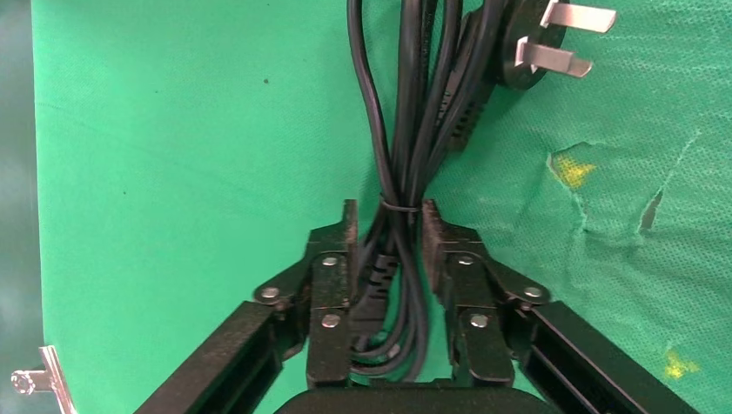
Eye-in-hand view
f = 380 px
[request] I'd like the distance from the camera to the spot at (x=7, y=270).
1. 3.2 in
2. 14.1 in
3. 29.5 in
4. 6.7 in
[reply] 2
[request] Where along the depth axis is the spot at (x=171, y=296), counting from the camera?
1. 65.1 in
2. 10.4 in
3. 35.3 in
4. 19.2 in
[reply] 2
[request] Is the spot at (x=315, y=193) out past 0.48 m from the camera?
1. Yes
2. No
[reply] 2
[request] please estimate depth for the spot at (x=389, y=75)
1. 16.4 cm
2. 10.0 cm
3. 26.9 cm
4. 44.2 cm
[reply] 1
